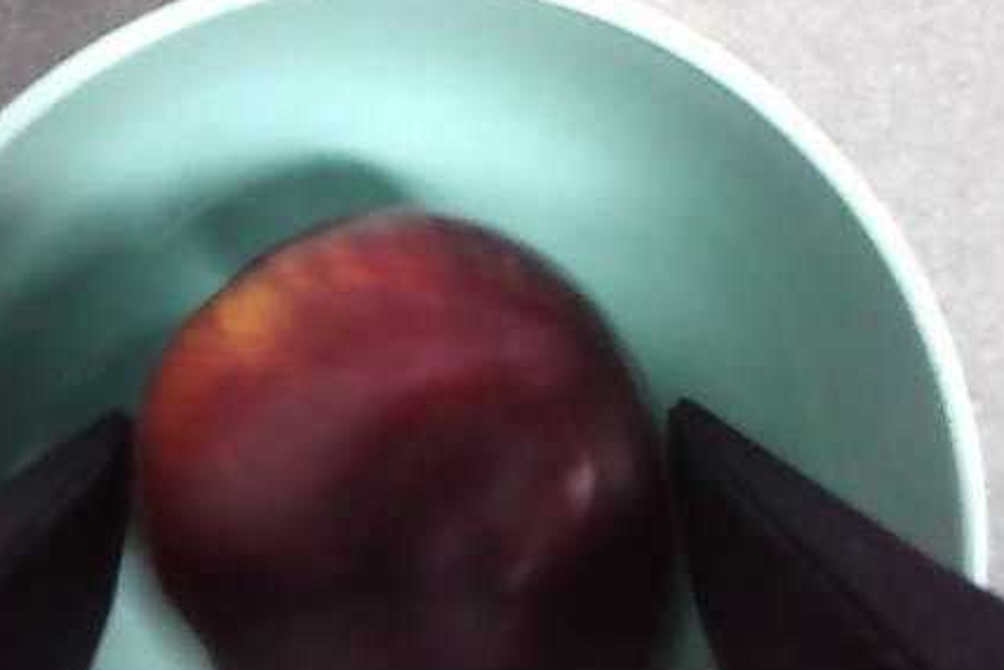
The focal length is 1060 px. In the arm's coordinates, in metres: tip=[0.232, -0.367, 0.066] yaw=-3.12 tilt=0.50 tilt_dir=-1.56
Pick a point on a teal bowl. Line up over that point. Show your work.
Teal bowl: at (389, 85)
Spot straight below the gripper: (414, 436)
Offset right in the picture ≈ -0.003 m
Offset up in the picture ≈ 0.044 m
Picture right, in the arm's axes = (cos(yaw), sin(yaw)) = (cos(-3.12), sin(-3.12)) = (-1.000, -0.022)
Picture up, in the arm's axes = (-sin(yaw), cos(yaw)) = (0.022, -1.000)
Move = offset right × picture right + offset up × picture up = -0.003 × (-1.000, -0.022) + 0.044 × (0.022, -1.000) = (0.004, -0.044) m
Target = tip + move = (0.232, -0.367) + (0.004, -0.044) = (0.236, -0.411) m
Distance to move = √(0.004² + (-0.044)²) = 0.044 m
Lined up to begin with (within 0.02 m)? 0.044 ≥ 0.02, so no
